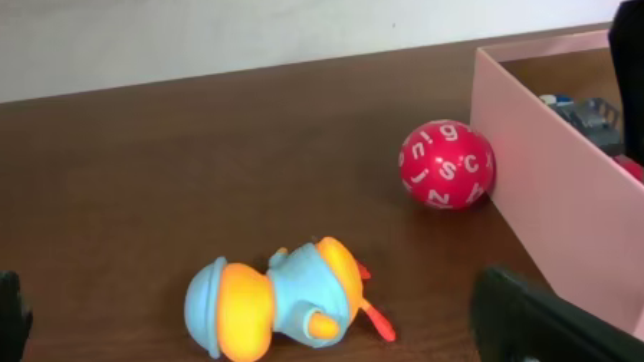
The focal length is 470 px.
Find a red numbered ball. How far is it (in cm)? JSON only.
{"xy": [444, 155], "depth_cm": 31.9}
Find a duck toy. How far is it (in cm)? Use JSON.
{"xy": [301, 300], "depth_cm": 24.9}
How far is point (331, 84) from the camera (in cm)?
55.8
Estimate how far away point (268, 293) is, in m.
0.26
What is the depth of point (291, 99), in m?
0.54
